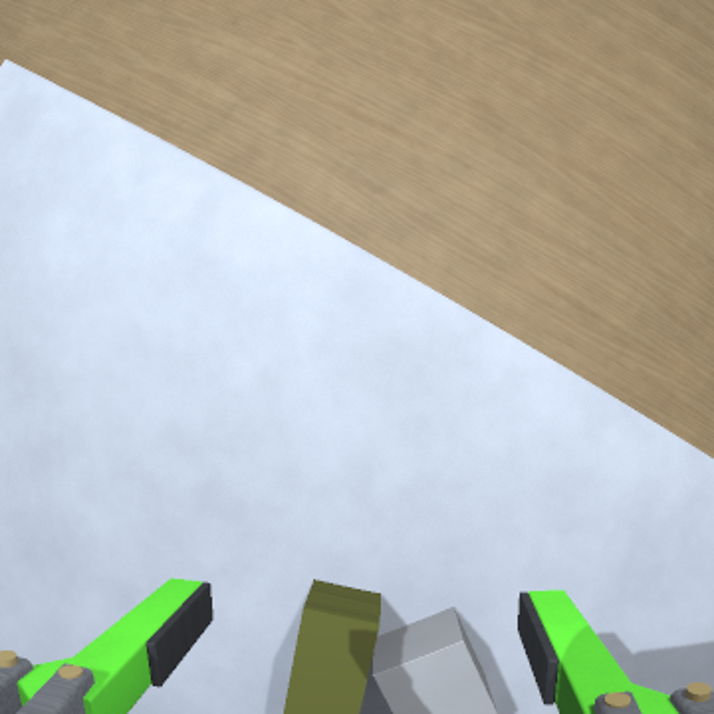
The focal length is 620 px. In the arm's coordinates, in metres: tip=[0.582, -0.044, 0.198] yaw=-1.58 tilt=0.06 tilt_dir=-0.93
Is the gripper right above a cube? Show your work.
Cube: pixel (431, 669)
Spot straight below the gripper: (375, 500)
Offset right in the picture: about 0.026 m
Offset up in the picture: about -0.070 m
Picture right, in the arm's axes = (cos(yaw), sin(yaw)) = (cos(-1.58), sin(-1.58)) = (-0.009, -1.000)
Picture up, in the arm's axes = (-sin(yaw), cos(yaw)) = (1.000, -0.009)
Move = offset right * picture right + offset up * picture up = 0.026 * (-0.009, -1.000) + (-0.070) * (1.000, -0.009) = (-0.070, -0.025) m
Target = tip + move = (0.582, -0.044) + (-0.070, -0.025) = (0.512, -0.069) m
Distance to move = sqrt((-0.070)^2 + (-0.025)^2) = 0.074 m
Lined up (within 0.02 m)? 0.074 >= 0.02, so no
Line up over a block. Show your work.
Block: pixel (334, 649)
Spot straight below the gripper: (375, 500)
Offset right in the picture: about -0.017 m
Offset up in the picture: about -0.061 m
Picture right, in the arm's axes = (cos(yaw), sin(yaw)) = (cos(-1.58), sin(-1.58)) = (-0.009, -1.000)
Picture up, in the arm's axes = (-sin(yaw), cos(yaw)) = (1.000, -0.009)
Move = offset right * picture right + offset up * picture up = -0.017 * (-0.009, -1.000) + (-0.061) * (1.000, -0.009) = (-0.061, 0.018) m
Target = tip + move = (0.582, -0.044) + (-0.061, 0.018) = (0.521, -0.026) m
Distance to move = sqrt((-0.061)^2 + 0.018^2) = 0.064 m
Lined up before moving (within 0.02 m)? 0.064 >= 0.02, so no
